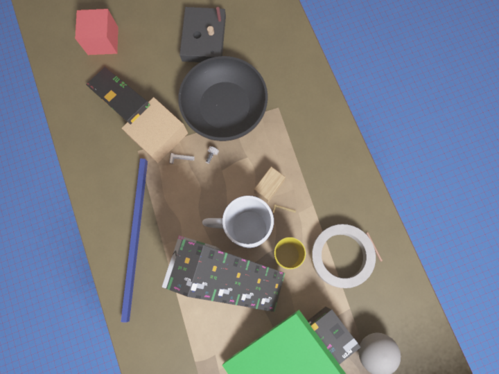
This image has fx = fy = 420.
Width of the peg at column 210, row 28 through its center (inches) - 0.5 inches
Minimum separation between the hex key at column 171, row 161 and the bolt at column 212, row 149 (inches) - 0.9 inches
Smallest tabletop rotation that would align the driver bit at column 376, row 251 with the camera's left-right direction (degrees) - 66 deg
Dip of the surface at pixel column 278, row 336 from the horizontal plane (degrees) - 26 deg
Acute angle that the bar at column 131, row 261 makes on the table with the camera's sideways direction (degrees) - 87 deg
